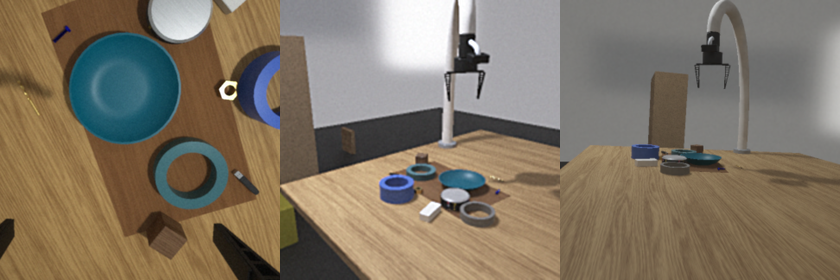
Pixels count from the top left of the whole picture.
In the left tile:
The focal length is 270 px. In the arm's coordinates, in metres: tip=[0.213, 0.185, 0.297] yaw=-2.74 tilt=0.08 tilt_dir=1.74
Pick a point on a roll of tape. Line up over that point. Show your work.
Roll of tape: pixel (200, 193)
Going straight down, the gripper lands at: (114, 116)
Gap right in the picture ≈ 0.138 m
Gap up in the picture ≈ -0.120 m
Picture right, in the arm's axes = (cos(yaw), sin(yaw)) = (cos(-2.74), sin(-2.74)) = (-0.920, -0.391)
Picture up, in the arm's axes = (-sin(yaw), cos(yaw)) = (0.391, -0.920)
Move = gap right × picture right + gap up × picture up = 0.138 × (-0.920, -0.391) + (-0.120) × (0.391, -0.920) = (-0.174, 0.056) m
New position = tip + move = (0.213, 0.185) + (-0.174, 0.056) = (0.039, 0.241) m
Length of the move = √((-0.174)² + 0.056²) = 0.183 m
Lined up already (within 0.02 m)? 0.183 ≥ 0.02, so no
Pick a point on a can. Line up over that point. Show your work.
Can: pixel (179, 10)
Going straight down, the gripper lands at: (114, 116)
Gap right in the picture ≈ 0.082 m
Gap up in the picture ≈ 0.150 m
Picture right, in the arm's axes = (cos(yaw), sin(yaw)) = (cos(-2.74), sin(-2.74)) = (-0.920, -0.391)
Picture up, in the arm's axes = (-sin(yaw), cos(yaw)) = (0.391, -0.920)
Move = gap right × picture right + gap up × picture up = 0.082 × (-0.920, -0.391) + 0.150 × (0.391, -0.920) = (-0.017, -0.170) m
New position = tip + move = (0.213, 0.185) + (-0.017, -0.170) = (0.196, 0.015) m
Length of the move = √((-0.017)² + (-0.170)²) = 0.171 m
Lined up already (within 0.02 m)? 0.171 ≥ 0.02, so no
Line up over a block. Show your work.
Block: pixel (165, 235)
Going straight down, the gripper lands at: (114, 116)
Gap right in the picture ≈ 0.082 m
Gap up in the picture ≈ -0.176 m
Picture right, in the arm's axes = (cos(yaw), sin(yaw)) = (cos(-2.74), sin(-2.74)) = (-0.920, -0.391)
Picture up, in the arm's axes = (-sin(yaw), cos(yaw)) = (0.391, -0.920)
Move = gap right × picture right + gap up × picture up = 0.082 × (-0.920, -0.391) + (-0.176) × (0.391, -0.920) = (-0.144, 0.130) m
New position = tip + move = (0.213, 0.185) + (-0.144, 0.130) = (0.069, 0.315) m
Length of the move = √((-0.144)² + 0.130²) = 0.194 m
Lined up already (within 0.02 m)? 0.194 ≥ 0.02, so no
